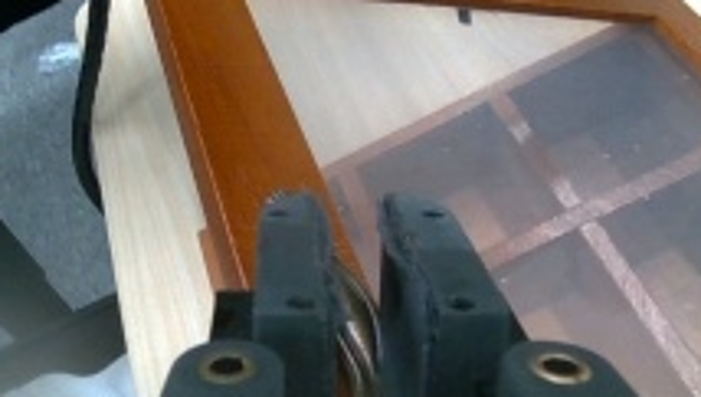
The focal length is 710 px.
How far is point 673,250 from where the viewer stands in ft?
0.61

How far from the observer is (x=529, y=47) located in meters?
0.23

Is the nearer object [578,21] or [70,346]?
[578,21]

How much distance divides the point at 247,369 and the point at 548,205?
0.13m

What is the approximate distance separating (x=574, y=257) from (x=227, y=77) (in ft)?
0.30

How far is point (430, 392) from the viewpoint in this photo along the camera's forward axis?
0.255 feet

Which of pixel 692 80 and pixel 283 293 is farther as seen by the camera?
pixel 692 80

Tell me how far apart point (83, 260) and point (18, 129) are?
1.599ft

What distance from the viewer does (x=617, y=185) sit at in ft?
0.65

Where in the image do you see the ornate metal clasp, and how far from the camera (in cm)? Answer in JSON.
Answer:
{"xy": [365, 359], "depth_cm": 9.6}

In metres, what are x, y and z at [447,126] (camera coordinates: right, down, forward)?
(0.025, -0.019, 0.188)

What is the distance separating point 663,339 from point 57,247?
56.55 inches

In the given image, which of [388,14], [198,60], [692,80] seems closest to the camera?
[198,60]

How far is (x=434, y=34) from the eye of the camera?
0.21 metres

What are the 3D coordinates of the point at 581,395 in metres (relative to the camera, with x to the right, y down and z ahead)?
(0.020, 0.018, 0.065)

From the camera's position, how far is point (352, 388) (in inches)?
3.77

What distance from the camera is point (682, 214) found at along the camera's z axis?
196 mm

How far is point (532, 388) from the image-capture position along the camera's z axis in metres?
0.07
